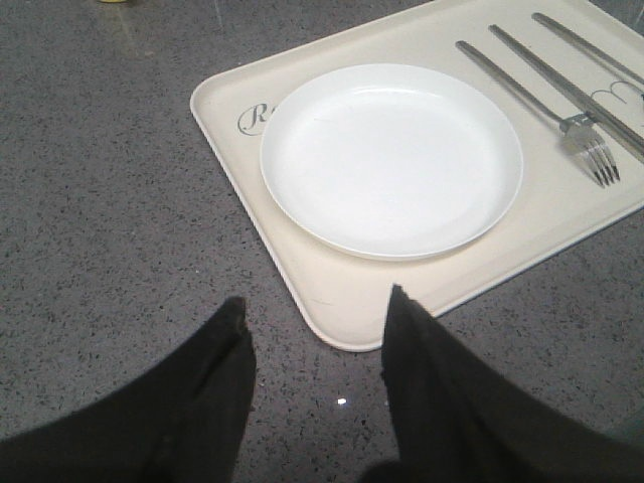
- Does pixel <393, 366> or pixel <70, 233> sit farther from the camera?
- Pixel <70, 233> is deeper.
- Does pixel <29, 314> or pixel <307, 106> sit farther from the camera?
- Pixel <307, 106> is deeper.
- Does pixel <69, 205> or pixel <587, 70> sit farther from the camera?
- Pixel <587, 70> is deeper.
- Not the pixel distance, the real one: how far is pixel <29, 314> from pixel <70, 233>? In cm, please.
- Somewhere around 6.0 cm.
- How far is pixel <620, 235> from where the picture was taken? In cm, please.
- That's 32.3 cm.
